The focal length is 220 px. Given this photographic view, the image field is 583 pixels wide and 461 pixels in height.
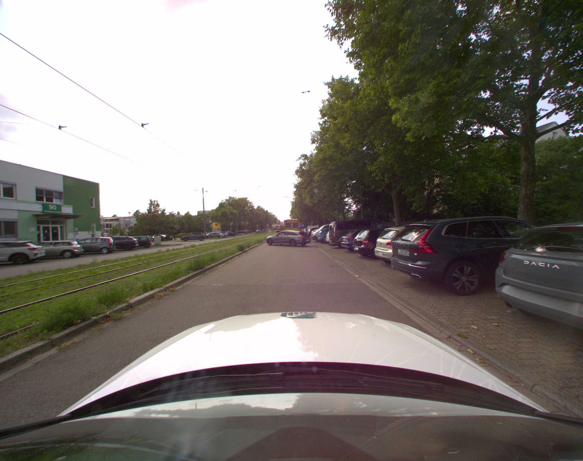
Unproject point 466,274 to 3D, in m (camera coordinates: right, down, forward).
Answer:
(3.70, 0.97, 4.72)

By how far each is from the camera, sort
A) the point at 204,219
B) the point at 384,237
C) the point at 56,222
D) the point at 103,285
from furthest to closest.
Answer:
the point at 204,219, the point at 56,222, the point at 384,237, the point at 103,285

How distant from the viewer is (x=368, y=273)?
7.20 metres

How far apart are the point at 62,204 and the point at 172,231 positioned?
1763 cm

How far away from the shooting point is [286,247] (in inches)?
742

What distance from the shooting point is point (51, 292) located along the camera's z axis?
5.81 metres

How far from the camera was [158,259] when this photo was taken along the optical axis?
11716mm

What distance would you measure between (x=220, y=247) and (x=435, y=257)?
56.4 feet

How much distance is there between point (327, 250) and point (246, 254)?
576 centimetres

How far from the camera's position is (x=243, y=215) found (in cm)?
7752

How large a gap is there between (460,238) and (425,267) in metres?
1.01

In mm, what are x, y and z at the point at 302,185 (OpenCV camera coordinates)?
(698, -4264, 21677)

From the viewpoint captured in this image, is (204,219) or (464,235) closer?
(464,235)

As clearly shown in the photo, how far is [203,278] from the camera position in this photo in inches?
276

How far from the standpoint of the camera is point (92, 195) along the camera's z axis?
32048 millimetres

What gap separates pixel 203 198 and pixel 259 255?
133 ft

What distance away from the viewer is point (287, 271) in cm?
801

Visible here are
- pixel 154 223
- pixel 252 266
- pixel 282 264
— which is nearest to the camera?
pixel 252 266

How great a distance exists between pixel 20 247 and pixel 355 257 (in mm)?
21358

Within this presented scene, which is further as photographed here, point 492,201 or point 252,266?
point 492,201

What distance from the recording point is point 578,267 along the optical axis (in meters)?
2.43

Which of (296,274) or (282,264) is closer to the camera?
(296,274)

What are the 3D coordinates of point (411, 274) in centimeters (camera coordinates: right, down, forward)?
(269, 103, 508)
